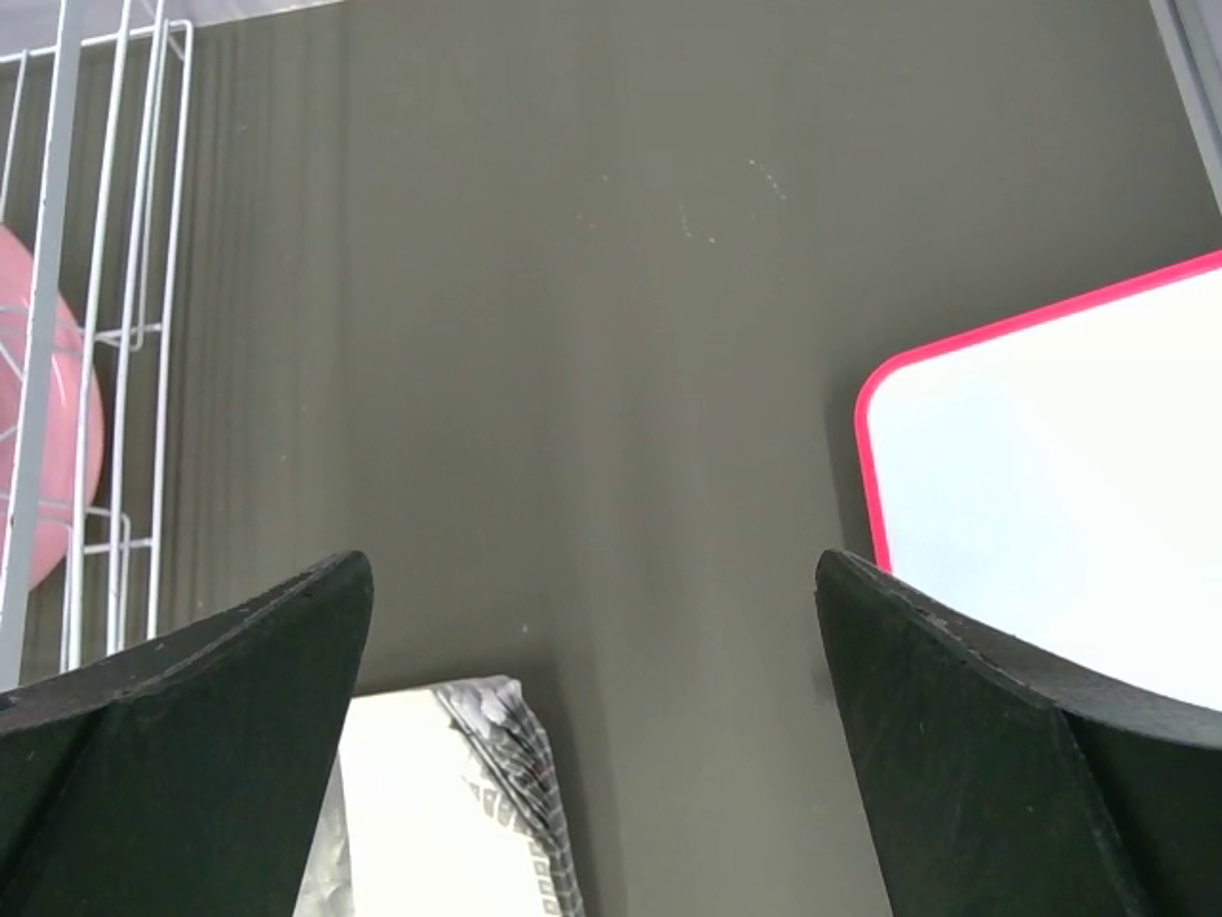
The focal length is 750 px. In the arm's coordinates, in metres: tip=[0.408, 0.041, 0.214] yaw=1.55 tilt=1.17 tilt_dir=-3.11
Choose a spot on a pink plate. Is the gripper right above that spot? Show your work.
Pink plate: at (58, 488)
Where the gripper would land: (652, 636)
Offset right in the picture ≈ -0.295 m
Offset up in the picture ≈ 0.073 m
Picture right, in the arm's axes = (cos(yaw), sin(yaw)) = (cos(1.55), sin(1.55)) = (0.021, 1.000)
Picture up, in the arm's axes = (-sin(yaw), cos(yaw)) = (-1.000, 0.021)
Move = offset right × picture right + offset up × picture up = -0.295 × (0.021, 1.000) + 0.073 × (-1.000, 0.021) = (-0.079, -0.293) m
Goal = tip + move = (0.408, 0.041) + (-0.079, -0.293) = (0.329, -0.252) m
Distance to move = √((-0.079)² + (-0.293)²) = 0.303 m
Lined up (within 0.02 m)? 0.303 ≥ 0.02, so no
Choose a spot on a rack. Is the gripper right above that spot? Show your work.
Rack: at (125, 314)
Where the gripper would land: (652, 636)
Offset right in the picture ≈ -0.277 m
Offset up in the picture ≈ 0.168 m
Picture right, in the arm's axes = (cos(yaw), sin(yaw)) = (cos(1.55), sin(1.55)) = (0.021, 1.000)
Picture up, in the arm's axes = (-sin(yaw), cos(yaw)) = (-1.000, 0.021)
Move = offset right × picture right + offset up × picture up = -0.277 × (0.021, 1.000) + 0.168 × (-1.000, 0.021) = (-0.174, -0.273) m
Goal = tip + move = (0.408, 0.041) + (-0.174, -0.273) = (0.234, -0.232) m
Distance to move = √((-0.174)² + (-0.273)²) = 0.324 m
Lined up (within 0.02 m)? 0.324 ≥ 0.02, so no
